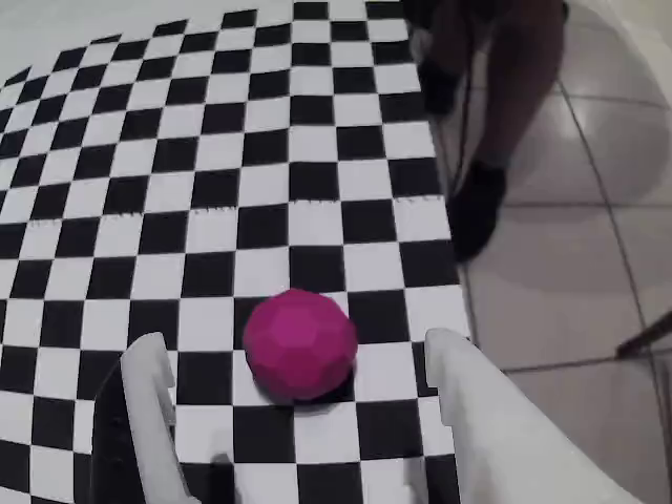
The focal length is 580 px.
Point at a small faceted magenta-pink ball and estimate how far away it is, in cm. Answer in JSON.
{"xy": [299, 340], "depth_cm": 15.6}
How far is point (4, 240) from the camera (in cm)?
20.2
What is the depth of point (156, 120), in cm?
24.1
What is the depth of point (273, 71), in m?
0.261
